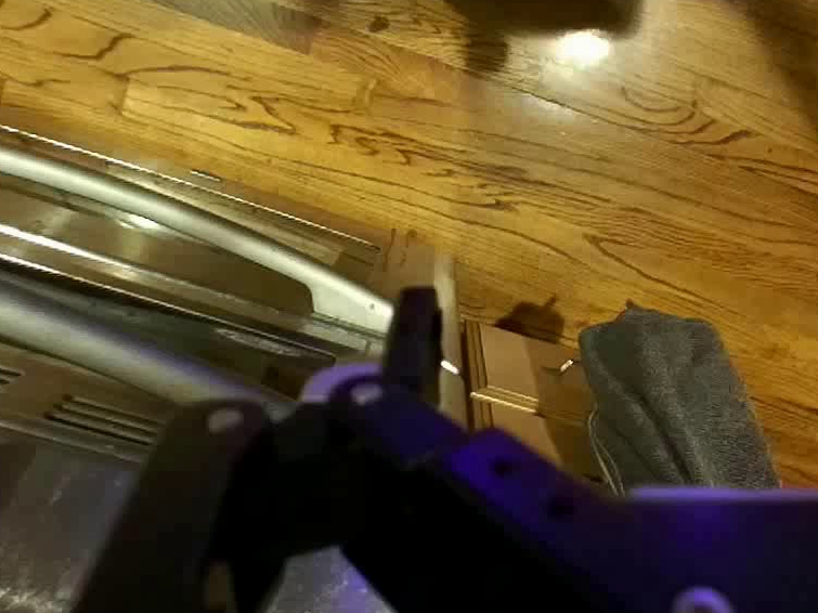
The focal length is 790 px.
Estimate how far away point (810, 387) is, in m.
1.35
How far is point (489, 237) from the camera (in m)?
1.27
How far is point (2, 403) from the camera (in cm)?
40.4
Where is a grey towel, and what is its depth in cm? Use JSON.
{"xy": [674, 426], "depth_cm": 65.9}
